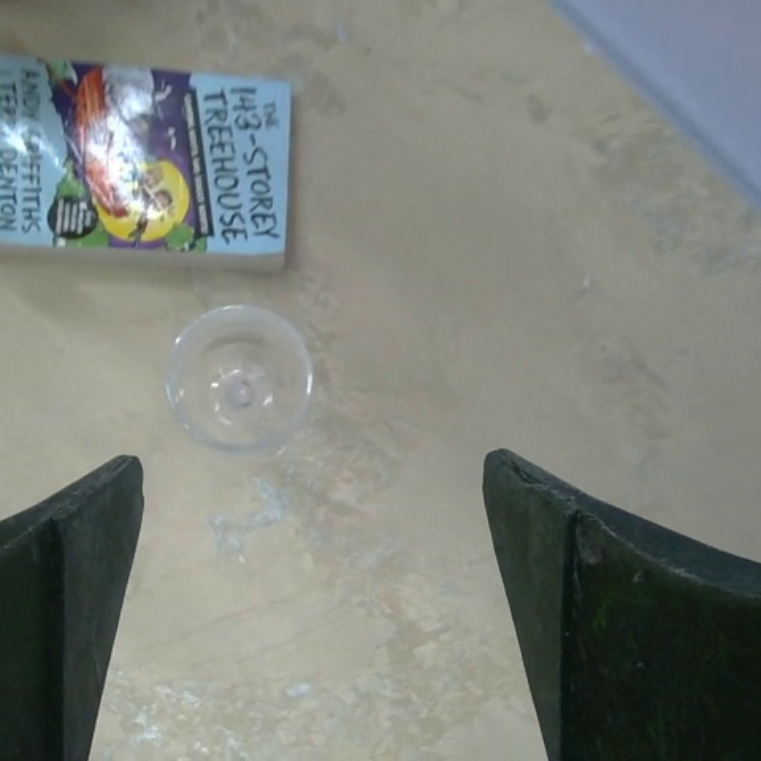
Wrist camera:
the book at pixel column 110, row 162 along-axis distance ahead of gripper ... 11 inches
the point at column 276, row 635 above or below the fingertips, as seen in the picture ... below
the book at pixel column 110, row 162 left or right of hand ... left
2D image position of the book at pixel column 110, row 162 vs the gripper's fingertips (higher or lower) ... higher
